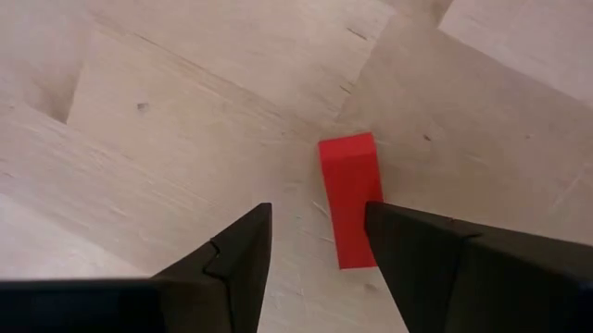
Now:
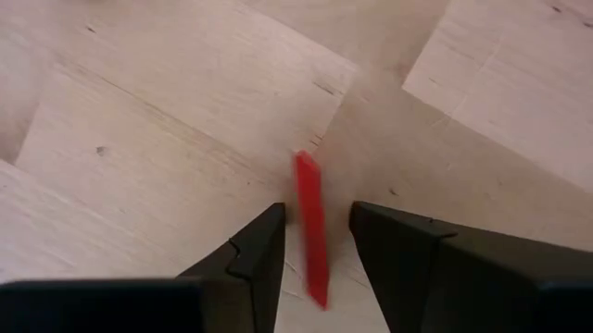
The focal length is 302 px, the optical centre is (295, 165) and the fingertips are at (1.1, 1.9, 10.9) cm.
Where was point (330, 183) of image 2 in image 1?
[362, 129]
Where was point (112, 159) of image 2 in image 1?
[153, 115]
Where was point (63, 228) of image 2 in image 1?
[113, 182]
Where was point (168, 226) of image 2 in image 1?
[207, 176]
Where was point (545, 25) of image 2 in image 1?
out of view
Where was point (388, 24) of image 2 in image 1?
out of view
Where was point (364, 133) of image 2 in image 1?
[397, 78]
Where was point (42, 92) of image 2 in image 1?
[85, 52]
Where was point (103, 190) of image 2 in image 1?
[146, 144]
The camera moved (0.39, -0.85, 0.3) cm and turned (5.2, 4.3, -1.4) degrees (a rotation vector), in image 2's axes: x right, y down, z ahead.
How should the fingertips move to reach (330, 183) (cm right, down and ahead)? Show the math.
In image 1: (362, 129)
Lens distortion: small
Corrected for the turn = (362, 129) rotated by (-5.2, -4.3, 1.4) degrees = (339, 158)
Parallax in y = 158 − 183 = -25 px
Pixels from centre = 158 − 165 = -7 px
Depth = (focal length × move down − pixels from centre × move ahead) / parallax = (302 × (-0.85) − (-7) × 0.3) / (-25) = (-256.7 − (-2.1)) / (-25) = -254.6 / (-25) = 10.2 cm
Right of the camera = (x − centre x) × depth / focal length = (330 − 295) × 10.2 / 302 = 1.2 cm
Down from the camera = (y − centre y) × depth / focal length = (183 − 165) × 10.2 / 302 = 0.6 cm
From the fingertips = (right, down, depth) − fingertips = (1.2, 0.6, 10.2) − (1.1, 1.9, 10.9) = (0.1, -1.3, -0.7) cm
Between the fingers? maybe
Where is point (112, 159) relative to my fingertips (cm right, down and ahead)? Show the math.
In image 1: (153, 115)
Lens distortion: small
Corrected for the turn = (153, 115) rotated by (-5.2, -4.3, 1.4) degrees = (127, 138)
Parallax in y = 138 − 159 = -21 px
Pixels from centre = 138 − 165 = -27 px
Depth = (focal length × move down − pixels from centre × move ahead) / parallax = (302 × (-0.85) − (-27) × 0.3) / (-21) = (-256.7 − (-8.1)) / (-21) = -248.6 / (-21) = 11.8 cm
Right of the camera = (x − centre x) × depth / focal length = (112 − 295) × 11.8 / 302 = -7.2 cm
Down from the camera = (y − centre y) × depth / focal length = (159 − 165) × 11.8 / 302 = -0.2 cm
From the fingertips = (right, down, depth) − fingertips = (-7.2, -0.2, 11.8) − (1.1, 1.9, 10.9) = (-8.3, -2.1, 0.9) cm
Between the fingers? no
